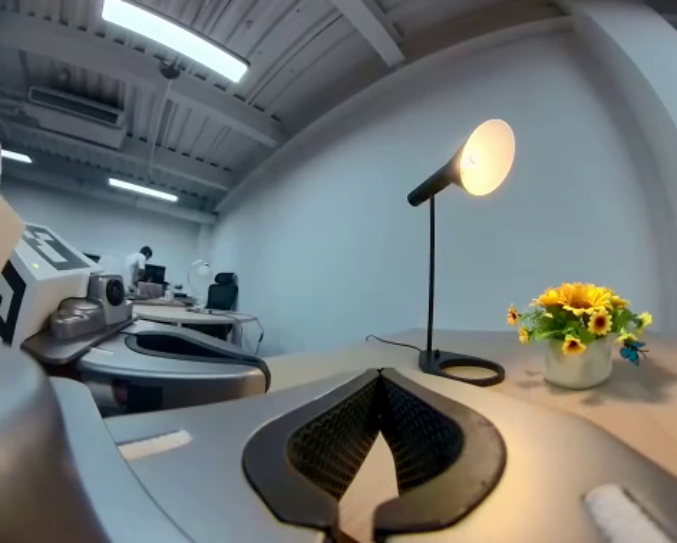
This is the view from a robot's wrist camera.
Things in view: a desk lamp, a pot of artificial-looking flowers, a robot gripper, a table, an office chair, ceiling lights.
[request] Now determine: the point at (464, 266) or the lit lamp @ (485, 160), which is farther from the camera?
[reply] the point at (464, 266)
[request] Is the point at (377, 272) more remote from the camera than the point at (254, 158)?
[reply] no
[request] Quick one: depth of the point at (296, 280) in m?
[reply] 1.96 m
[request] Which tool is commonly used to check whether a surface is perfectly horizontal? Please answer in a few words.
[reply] A spirit level
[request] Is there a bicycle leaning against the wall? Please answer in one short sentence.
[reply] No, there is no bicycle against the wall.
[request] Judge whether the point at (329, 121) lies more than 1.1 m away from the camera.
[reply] yes
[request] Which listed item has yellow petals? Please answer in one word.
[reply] Flowers
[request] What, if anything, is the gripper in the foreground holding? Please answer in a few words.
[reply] Nothing; it is empty.
